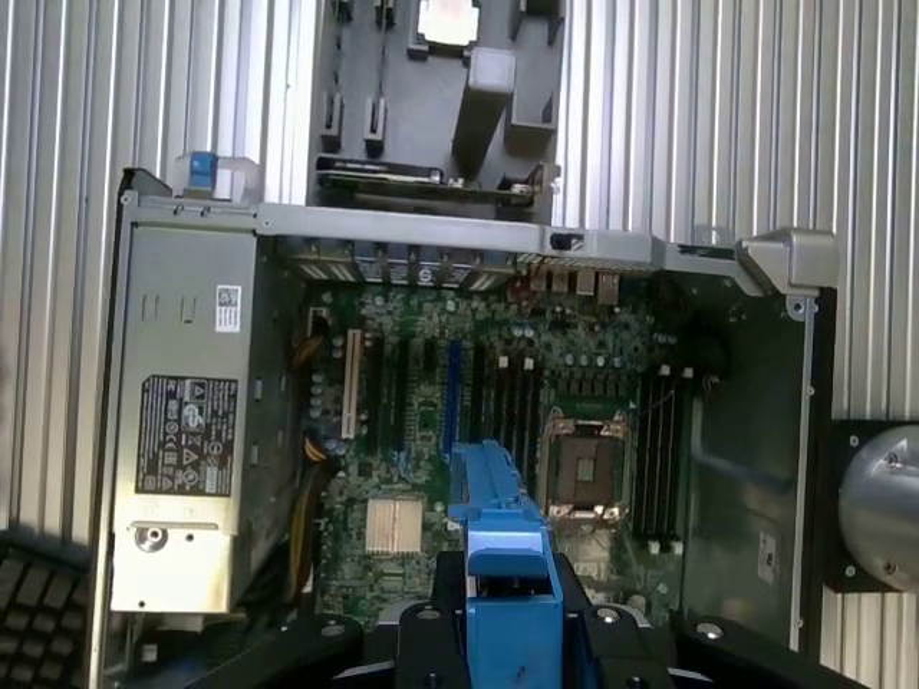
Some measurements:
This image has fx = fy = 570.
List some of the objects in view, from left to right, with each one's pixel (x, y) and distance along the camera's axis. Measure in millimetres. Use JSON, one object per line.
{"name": "round silver metal object", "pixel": [148, 538], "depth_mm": 303}
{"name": "green motherboard", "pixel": [582, 388], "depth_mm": 470}
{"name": "round silver metal object", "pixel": [711, 632], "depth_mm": 95}
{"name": "round silver metal object", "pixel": [879, 490], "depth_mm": 488}

